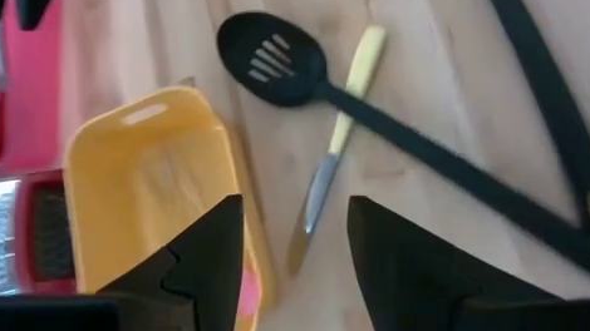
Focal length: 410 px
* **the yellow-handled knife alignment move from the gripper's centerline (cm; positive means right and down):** 8.1, -1.7
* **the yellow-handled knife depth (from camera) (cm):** 33.1
